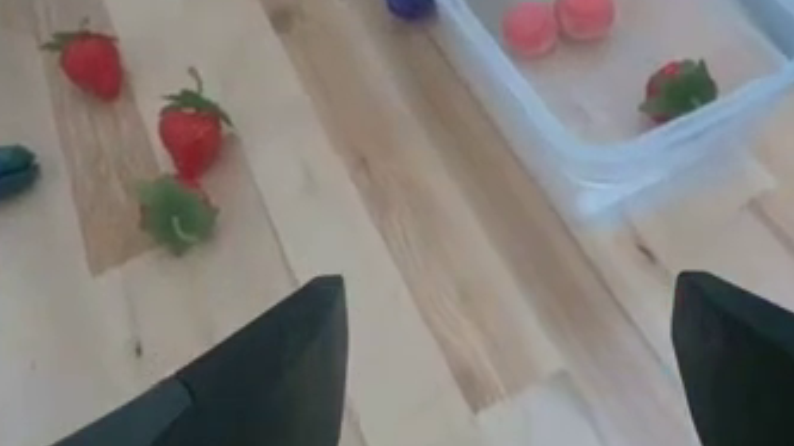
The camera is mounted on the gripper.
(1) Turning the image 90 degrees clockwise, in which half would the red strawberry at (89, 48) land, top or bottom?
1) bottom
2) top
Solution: 2)
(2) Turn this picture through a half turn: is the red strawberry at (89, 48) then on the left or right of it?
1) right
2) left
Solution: 1)
